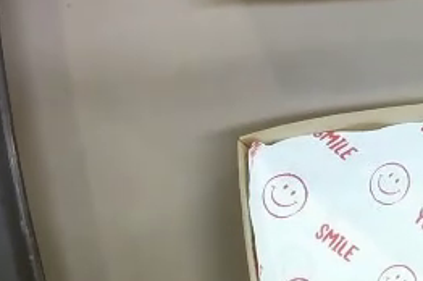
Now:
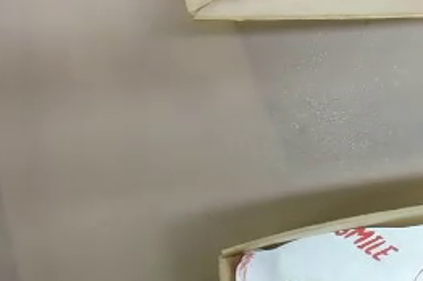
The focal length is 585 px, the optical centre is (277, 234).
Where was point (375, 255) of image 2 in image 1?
[342, 155]
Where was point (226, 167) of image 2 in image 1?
[238, 95]
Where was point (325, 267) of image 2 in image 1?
[307, 162]
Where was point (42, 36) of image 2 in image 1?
[109, 5]
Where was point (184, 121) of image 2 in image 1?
[209, 64]
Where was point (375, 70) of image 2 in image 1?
[339, 30]
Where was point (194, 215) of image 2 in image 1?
[215, 129]
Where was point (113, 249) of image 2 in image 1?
[157, 154]
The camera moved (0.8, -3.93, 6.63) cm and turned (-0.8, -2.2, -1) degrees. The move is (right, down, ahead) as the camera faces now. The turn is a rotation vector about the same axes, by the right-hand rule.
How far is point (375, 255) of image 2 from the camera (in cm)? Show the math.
Same point in image 1: (342, 155)
Lens distortion: small
Corrected for the turn = (342, 155) rotated by (0.8, 2.2, 1) degrees = (366, 148)
Disparity in y = 148 - 255 = -107 px
Pixels from centre = 148 - 234 = -86 px
Depth = (focal length × move down - pixels from centre × move ahead) / disparity = (585 × (-3.93) - (-86) × 6.63) / (-107) = (-2299.05 - (-570.18)) / (-107) = -1728.87 / (-107) = 16.2 cm
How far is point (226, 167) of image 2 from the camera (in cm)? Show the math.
Same point in image 1: (238, 95)
Lens distortion: small
Corrected for the turn = (238, 95) rotated by (0.8, 2.2, 1) degrees = (263, 86)
Disparity in y = 86 - 167 = -81 px
Pixels from centre = 86 - 234 = -148 px
Depth = (focal length × move down - pixels from centre × move ahead) / disparity = (585 × (-3.93) - (-148) × 6.63) / (-81) = (-2299.05 - (-981.24)) / (-81) = -1317.81 / (-81) = 16.3 cm
